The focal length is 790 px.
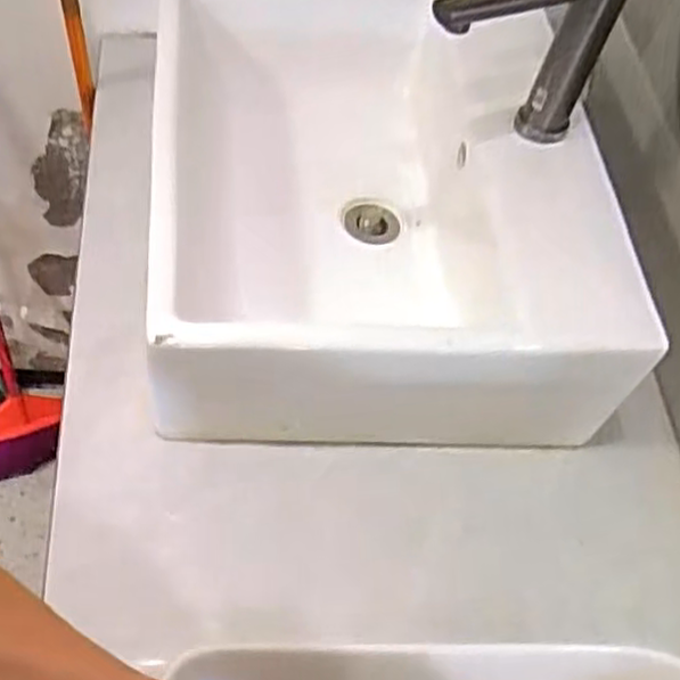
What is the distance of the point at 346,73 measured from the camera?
1018 mm

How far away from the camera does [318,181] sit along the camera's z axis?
3.691ft

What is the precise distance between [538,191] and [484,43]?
0.182 meters

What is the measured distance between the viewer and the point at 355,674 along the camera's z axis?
50.7 centimetres

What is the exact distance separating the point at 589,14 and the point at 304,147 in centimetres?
41.0

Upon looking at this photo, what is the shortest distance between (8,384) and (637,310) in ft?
3.705

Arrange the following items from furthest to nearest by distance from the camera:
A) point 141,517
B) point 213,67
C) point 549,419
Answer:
point 213,67 → point 549,419 → point 141,517

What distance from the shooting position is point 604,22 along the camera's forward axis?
30.93 inches

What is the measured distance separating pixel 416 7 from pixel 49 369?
1.019 metres

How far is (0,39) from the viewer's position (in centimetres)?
107.7

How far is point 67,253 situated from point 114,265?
21.29 inches

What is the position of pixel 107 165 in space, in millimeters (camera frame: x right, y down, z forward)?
(-279, -200, 962)

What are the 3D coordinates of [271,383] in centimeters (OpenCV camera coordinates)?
(-6.0, 4.0, 68.1)

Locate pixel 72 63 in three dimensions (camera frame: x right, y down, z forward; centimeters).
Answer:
(-35.6, -35.3, 108.3)

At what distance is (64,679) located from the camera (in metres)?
0.362

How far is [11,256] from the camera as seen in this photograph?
138.5 centimetres

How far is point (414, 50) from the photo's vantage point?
1004mm

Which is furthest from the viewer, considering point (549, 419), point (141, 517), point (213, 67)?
point (213, 67)

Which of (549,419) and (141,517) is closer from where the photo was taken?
(141,517)

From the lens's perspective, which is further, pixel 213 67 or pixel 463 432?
pixel 213 67

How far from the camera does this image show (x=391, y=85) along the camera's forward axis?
102.9 cm

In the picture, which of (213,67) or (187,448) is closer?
(187,448)

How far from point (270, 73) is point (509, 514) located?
60.7cm
